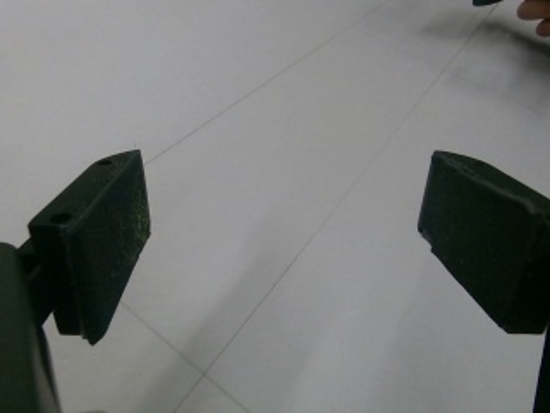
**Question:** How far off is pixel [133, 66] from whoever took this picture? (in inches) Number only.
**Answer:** 10

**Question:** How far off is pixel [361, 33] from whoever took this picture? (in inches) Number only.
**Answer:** 13

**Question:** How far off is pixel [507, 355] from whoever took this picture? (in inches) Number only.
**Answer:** 6

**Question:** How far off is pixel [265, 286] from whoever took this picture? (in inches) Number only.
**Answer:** 6

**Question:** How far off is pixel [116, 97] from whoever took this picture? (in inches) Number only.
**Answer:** 9

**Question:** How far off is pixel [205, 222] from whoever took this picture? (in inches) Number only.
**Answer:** 7

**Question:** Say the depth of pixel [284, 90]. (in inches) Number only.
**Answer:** 10

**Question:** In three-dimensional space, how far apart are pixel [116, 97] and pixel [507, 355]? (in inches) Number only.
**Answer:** 9

